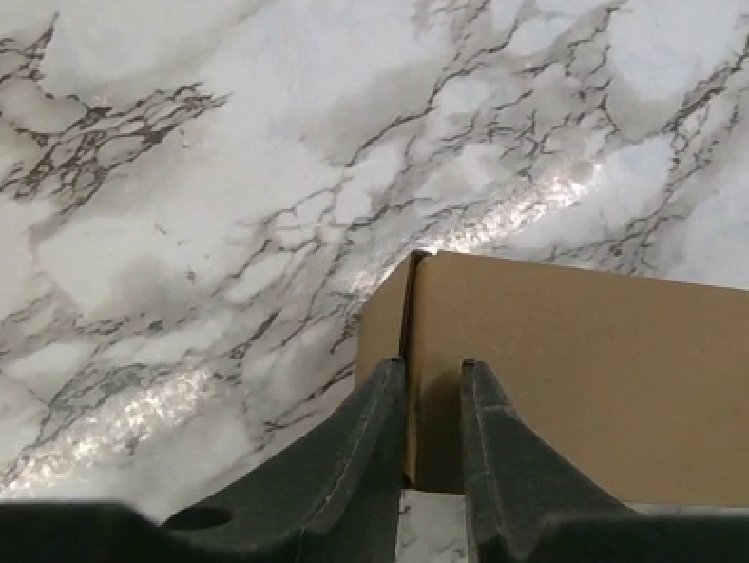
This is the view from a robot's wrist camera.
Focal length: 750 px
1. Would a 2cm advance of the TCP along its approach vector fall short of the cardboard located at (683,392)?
no
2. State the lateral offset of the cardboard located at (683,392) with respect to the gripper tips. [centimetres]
right 5.5cm
